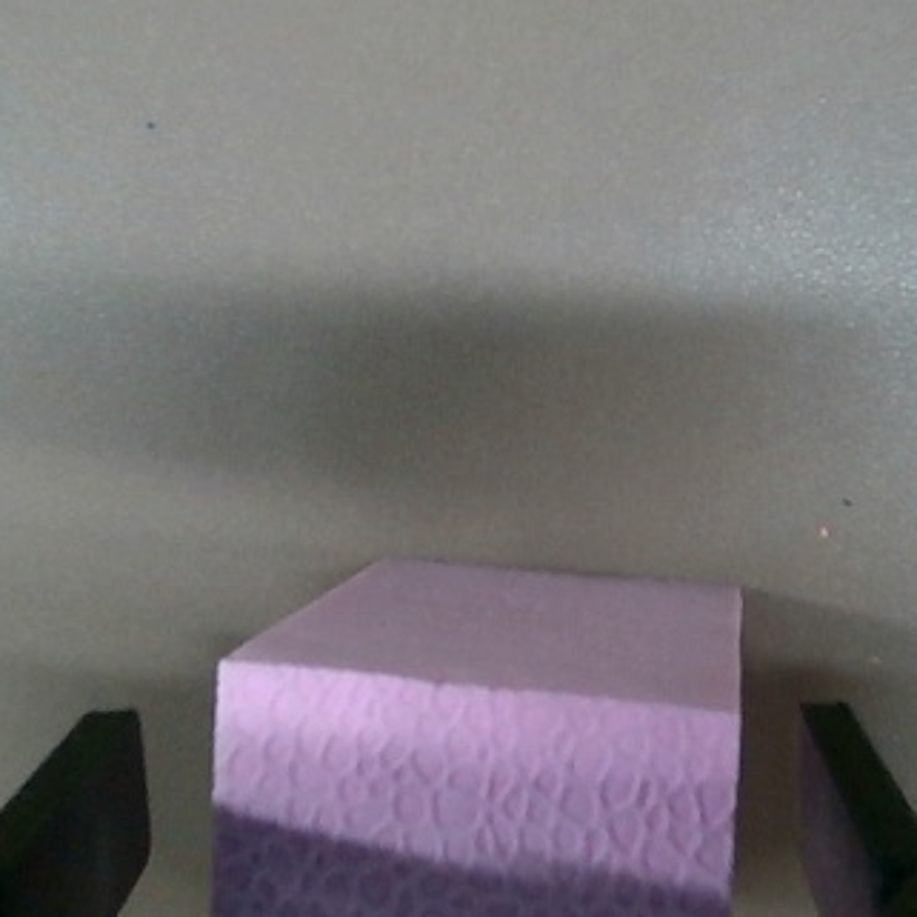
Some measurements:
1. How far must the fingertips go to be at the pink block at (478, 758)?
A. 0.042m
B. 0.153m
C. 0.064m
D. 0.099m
A
